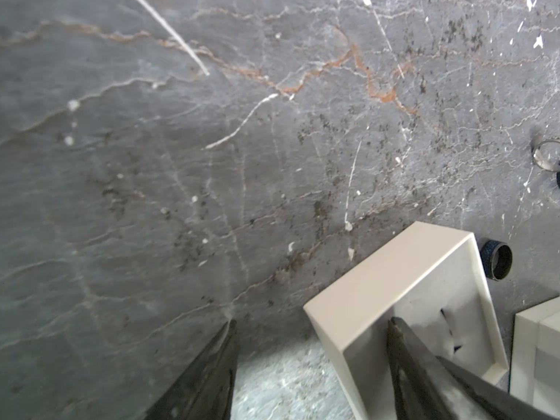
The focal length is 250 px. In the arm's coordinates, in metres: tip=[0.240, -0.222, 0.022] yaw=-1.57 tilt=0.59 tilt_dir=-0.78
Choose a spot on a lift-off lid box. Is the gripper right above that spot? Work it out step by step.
Lift-off lid box: at (381, 276)
Spot straight below the gripper: (313, 336)
Gap right in the picture: about 0.029 m
Gap up in the picture: about 0.019 m
Picture right, in the arm's axes = (cos(yaw), sin(yaw)) = (cos(-1.57), sin(-1.57)) = (0.001, -1.000)
Picture up, in the arm's axes = (-sin(yaw), cos(yaw)) = (1.000, 0.001)
Move = gap right * picture right + gap up * picture up = 0.029 * (0.001, -1.000) + 0.019 * (1.000, 0.001) = (0.019, -0.029) m
New position = tip + move = (0.240, -0.222) + (0.019, -0.029) = (0.259, -0.251) m
Distance to move = sqrt(0.019^2 + (-0.029)^2) = 0.035 m
Lined up (within 0.02 m)? 0.035 >= 0.02, so no
